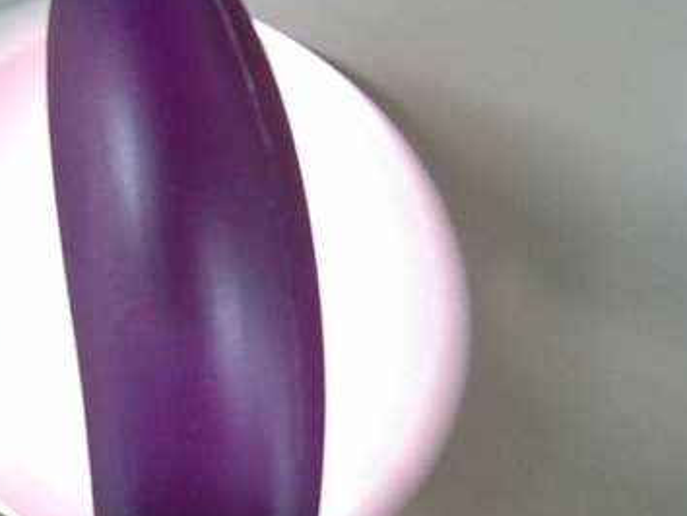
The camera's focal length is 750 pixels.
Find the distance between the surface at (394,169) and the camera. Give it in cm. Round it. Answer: Around 22cm.
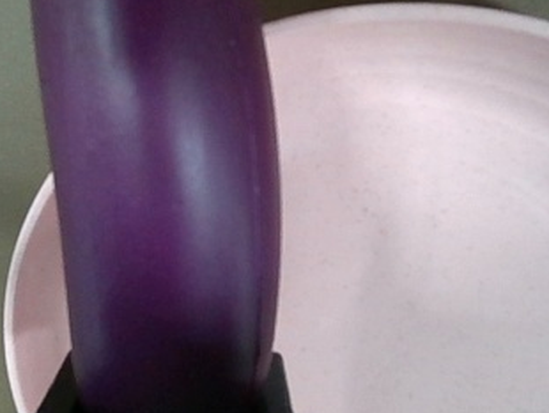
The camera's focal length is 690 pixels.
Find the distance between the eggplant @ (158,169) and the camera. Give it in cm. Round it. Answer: Around 10cm.
